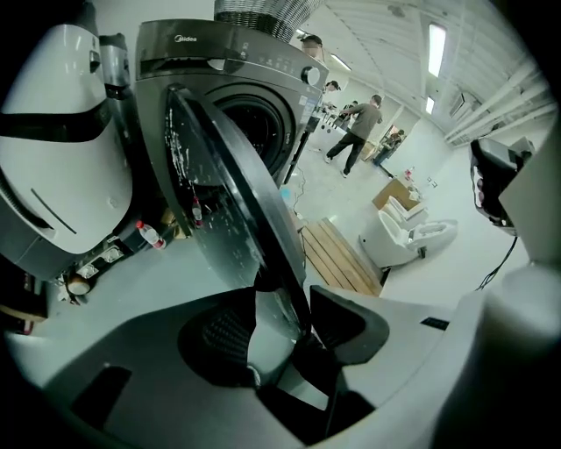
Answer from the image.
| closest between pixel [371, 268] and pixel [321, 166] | pixel [371, 268] |
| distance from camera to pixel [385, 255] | 1.2m |
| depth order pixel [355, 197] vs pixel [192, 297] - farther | pixel [355, 197] |
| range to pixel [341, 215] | 1.6m |
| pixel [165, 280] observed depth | 0.5m |
